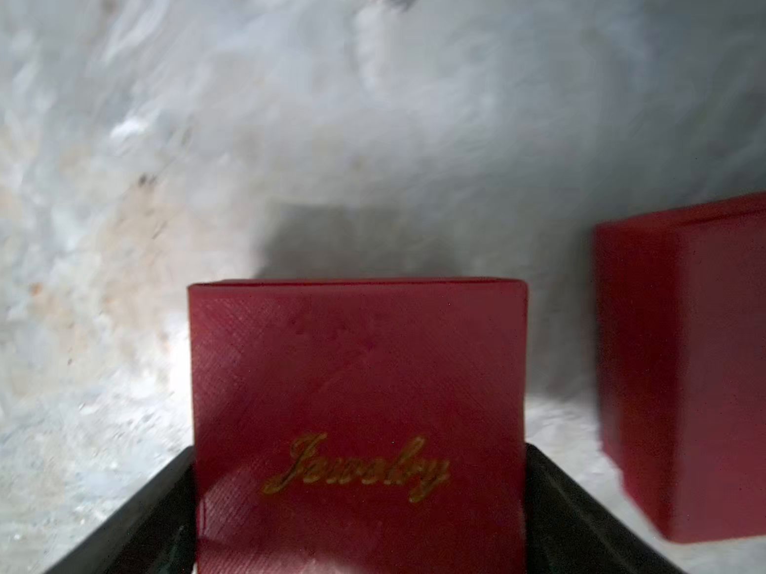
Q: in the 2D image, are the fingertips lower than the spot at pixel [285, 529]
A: no
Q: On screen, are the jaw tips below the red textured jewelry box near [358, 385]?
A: yes
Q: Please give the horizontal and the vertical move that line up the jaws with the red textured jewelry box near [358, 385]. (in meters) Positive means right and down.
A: (+0.001, -0.033)
